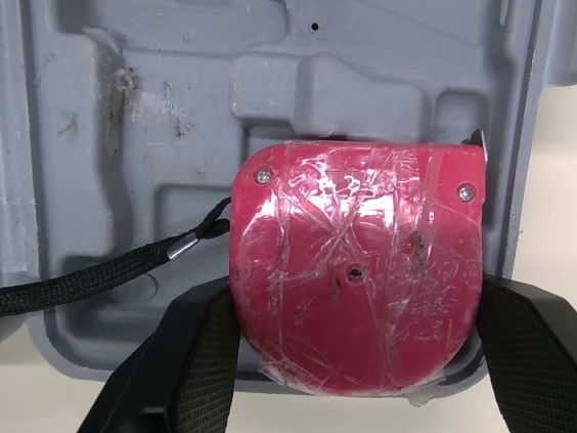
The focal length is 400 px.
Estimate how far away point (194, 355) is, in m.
0.065
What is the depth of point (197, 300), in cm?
8.0
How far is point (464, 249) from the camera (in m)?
0.088
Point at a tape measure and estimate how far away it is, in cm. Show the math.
Pixel: (357, 292)
Edges: (357, 142), (357, 395)
Apparent size = 395 − 142 = 253 px
Physical size ≈ 5.6 cm
Distance = focal length × physical size / apparent size = 400 × 5.6 / 253 = 8.9 cm
